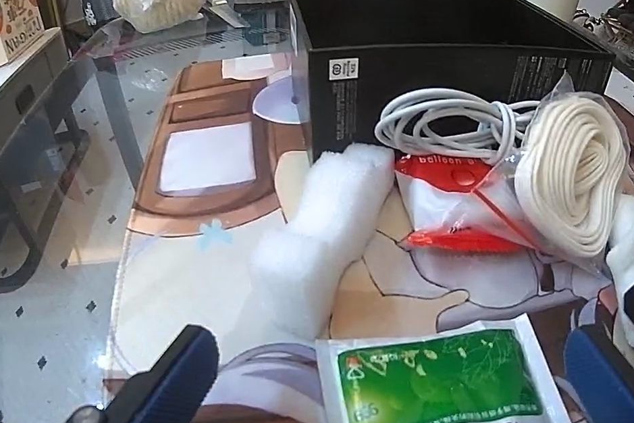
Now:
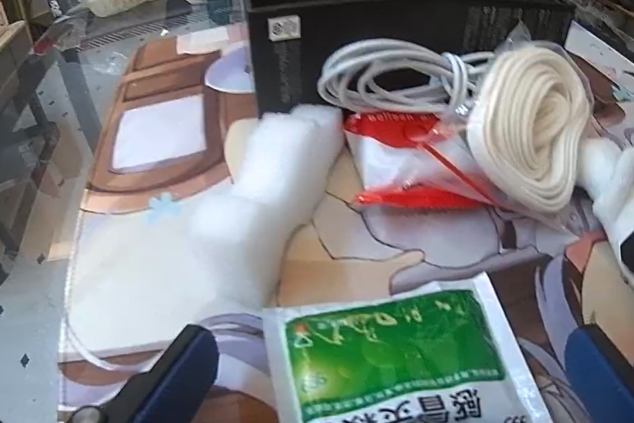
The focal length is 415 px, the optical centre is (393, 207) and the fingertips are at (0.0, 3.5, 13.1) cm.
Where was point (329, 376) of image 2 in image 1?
[380, 407]
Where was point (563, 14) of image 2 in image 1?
[604, 63]
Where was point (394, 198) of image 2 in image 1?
[444, 240]
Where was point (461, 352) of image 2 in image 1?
[502, 388]
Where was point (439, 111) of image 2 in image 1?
[487, 157]
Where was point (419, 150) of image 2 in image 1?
[469, 195]
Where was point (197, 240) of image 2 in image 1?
[258, 273]
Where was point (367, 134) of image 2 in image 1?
[418, 176]
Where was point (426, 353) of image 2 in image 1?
[471, 388]
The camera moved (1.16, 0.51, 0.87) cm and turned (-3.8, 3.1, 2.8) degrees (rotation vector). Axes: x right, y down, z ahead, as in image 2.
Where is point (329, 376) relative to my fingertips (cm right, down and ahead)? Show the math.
Same point in image 1: (380, 407)
Lens distortion: too large to triangulate
Depth: about 11.7 cm
Right of the camera: about -1.9 cm
Down from the camera: about 5.1 cm
Offset = (right, down, depth) - fingertips = (-1.9, 5.1, 11.7) - (0.0, 3.5, 13.1) = (-1.9, 1.6, -1.4) cm
Between the fingers? maybe
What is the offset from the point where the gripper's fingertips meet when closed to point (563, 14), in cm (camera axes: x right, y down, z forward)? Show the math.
Same point in image 1: (604, 63)
Lens distortion: too large to triangulate
Depth: about 20.4 cm
Right of the camera: about 9.7 cm
Down from the camera: about -11.0 cm
Offset = (right, down, depth) - fingertips = (9.7, -11.0, 20.4) - (0.0, 3.5, 13.1) = (9.7, -14.5, 7.3) cm
Between the fingers? no
